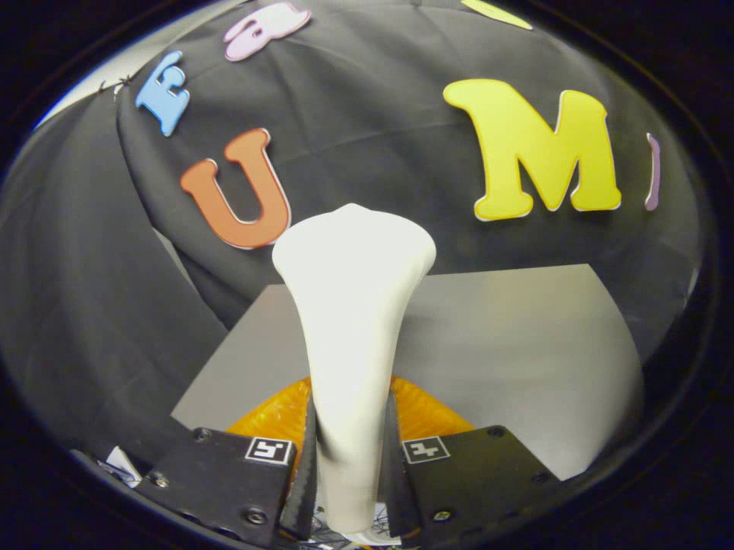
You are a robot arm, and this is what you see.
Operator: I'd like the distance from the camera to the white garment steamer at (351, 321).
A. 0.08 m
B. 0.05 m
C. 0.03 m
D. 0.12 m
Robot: D
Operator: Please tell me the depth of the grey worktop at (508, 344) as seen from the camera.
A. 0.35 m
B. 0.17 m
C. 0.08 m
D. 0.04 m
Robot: B
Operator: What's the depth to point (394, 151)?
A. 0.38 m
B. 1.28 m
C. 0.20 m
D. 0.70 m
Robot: A
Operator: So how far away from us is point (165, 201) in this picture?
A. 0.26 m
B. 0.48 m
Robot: B
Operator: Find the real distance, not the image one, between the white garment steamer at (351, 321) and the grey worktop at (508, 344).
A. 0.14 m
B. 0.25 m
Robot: A
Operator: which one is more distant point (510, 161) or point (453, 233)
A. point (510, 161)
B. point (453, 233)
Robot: B
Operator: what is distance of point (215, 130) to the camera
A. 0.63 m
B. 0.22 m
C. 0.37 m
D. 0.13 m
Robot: C
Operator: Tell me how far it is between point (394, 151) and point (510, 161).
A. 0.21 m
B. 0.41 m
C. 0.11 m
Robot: A
